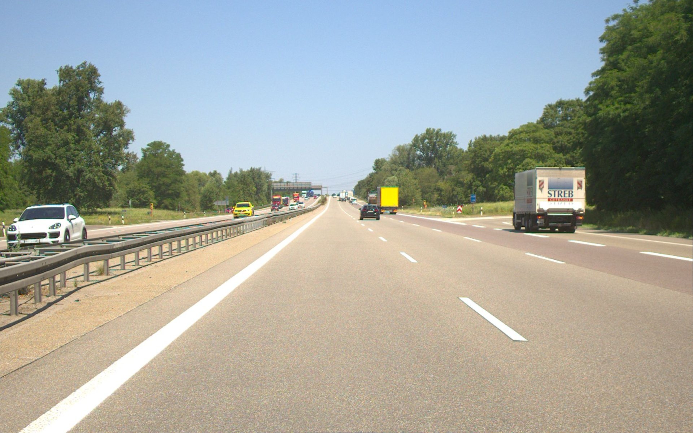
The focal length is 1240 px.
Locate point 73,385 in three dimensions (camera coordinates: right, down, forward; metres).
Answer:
(-2.23, 1.42, 10.17)

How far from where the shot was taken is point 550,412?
9049 millimetres

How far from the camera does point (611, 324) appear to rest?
1560 centimetres

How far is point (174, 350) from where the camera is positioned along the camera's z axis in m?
12.7

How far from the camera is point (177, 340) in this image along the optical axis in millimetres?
13857

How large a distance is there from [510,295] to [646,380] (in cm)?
961

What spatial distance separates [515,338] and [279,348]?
286 centimetres

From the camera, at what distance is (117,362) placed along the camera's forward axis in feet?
38.2

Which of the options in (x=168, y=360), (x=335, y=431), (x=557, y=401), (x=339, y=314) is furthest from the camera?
(x=339, y=314)

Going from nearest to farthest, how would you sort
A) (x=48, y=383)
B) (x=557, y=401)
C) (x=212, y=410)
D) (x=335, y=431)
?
(x=335, y=431), (x=212, y=410), (x=557, y=401), (x=48, y=383)

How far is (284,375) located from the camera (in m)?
10.9

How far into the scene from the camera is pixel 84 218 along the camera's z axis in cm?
4370

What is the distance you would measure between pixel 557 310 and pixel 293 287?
5.67 m

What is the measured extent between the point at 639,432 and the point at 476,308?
9.36 m

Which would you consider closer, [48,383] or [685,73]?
[48,383]

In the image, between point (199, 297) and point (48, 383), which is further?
point (199, 297)

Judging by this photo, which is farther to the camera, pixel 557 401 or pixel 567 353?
pixel 567 353

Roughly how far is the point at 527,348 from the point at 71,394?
5213mm

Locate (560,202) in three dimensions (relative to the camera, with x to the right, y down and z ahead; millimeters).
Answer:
(11004, -462, 62931)

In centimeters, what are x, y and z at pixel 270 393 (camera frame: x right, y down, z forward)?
(-59, 144, 988)

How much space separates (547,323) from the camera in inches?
620

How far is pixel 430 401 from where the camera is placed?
948 centimetres

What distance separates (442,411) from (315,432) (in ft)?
4.28
